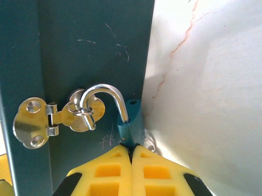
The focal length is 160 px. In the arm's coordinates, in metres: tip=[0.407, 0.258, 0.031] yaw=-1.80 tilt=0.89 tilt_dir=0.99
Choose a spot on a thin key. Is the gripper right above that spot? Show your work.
Thin key: pixel (149, 142)
Where the gripper would land: (153, 145)
Offset right in the image ≈ -0.003 m
Offset up in the image ≈ 0.001 m
Image right, in the arm's axes = (cos(yaw), sin(yaw)) = (cos(-1.80), sin(-1.80)) = (-0.227, -0.974)
Image up, in the arm's axes = (-sin(yaw), cos(yaw)) = (0.974, -0.227)
Move = offset right × image right + offset up × image up = -0.003 × (-0.227, -0.974) + 0.001 × (0.974, -0.227) = (0.002, 0.003) m
Target = tip + move = (0.407, 0.258) + (0.002, 0.003) = (0.409, 0.261) m
Distance to move = √(0.002² + 0.003²) = 0.004 m
Lined up (within 0.02 m)? 0.004 < 0.02, so yes
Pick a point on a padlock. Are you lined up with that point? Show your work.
Padlock: pixel (130, 122)
Where the gripper would land: (153, 145)
Offset right in the image ≈ 0.004 m
Offset up in the image ≈ 0.022 m
Image right, in the arm's axes = (cos(yaw), sin(yaw)) = (cos(-1.80), sin(-1.80)) = (-0.227, -0.974)
Image up, in the arm's axes = (-sin(yaw), cos(yaw)) = (0.974, -0.227)
Move = offset right × image right + offset up × image up = 0.004 × (-0.227, -0.974) + 0.022 × (0.974, -0.227) = (0.021, -0.009) m
Target = tip + move = (0.407, 0.258) + (0.021, -0.009) = (0.428, 0.249) m
Distance to move = √(0.021² + (-0.009)²) = 0.023 m
Lined up (within 0.02 m)? 0.023 ≥ 0.02, so no
